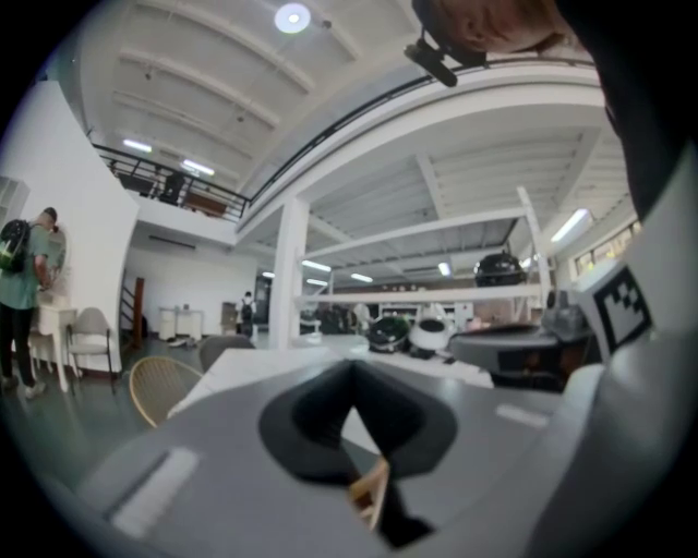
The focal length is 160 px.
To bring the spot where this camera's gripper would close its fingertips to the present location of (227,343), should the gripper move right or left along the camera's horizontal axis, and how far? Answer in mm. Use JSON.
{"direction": "left", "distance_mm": 821}

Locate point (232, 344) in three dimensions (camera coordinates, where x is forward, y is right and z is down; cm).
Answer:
(91.5, -77.8, 44.6)

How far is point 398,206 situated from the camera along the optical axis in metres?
2.32

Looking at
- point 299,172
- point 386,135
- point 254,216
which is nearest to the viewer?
point 386,135

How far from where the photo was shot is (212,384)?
440 millimetres

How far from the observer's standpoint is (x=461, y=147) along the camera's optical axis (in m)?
1.18

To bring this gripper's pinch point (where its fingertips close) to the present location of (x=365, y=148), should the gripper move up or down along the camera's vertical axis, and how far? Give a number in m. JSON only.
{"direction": "up", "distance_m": 1.176}

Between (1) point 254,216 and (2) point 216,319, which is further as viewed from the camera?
(2) point 216,319

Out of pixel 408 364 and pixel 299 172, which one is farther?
pixel 299 172

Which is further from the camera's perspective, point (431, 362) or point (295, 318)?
point (295, 318)

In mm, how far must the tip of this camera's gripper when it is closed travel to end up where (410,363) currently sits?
950

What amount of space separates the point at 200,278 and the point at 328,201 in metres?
3.71

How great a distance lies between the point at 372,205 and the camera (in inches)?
92.20

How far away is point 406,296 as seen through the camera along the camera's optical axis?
92.9 cm

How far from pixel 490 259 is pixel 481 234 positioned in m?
0.26

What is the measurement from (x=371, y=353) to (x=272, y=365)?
2.186 ft

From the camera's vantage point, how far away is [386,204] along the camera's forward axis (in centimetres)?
229.0

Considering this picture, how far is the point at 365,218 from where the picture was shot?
2.72 meters

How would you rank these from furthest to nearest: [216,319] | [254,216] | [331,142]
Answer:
[216,319]
[254,216]
[331,142]

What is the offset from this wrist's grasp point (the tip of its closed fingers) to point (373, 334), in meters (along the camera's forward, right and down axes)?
(0.999, 0.163, 0.339)

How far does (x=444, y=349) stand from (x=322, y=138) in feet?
10.26

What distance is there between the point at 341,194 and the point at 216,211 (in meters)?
3.06

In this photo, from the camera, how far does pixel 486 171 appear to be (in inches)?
53.51

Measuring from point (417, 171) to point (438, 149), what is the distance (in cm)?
37.5

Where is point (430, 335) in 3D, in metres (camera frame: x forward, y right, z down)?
(0.936, 0.509, 0.357)

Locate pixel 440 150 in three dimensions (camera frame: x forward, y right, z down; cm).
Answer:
(128.2, 92.2, -130.0)

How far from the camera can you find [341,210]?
8.208 feet
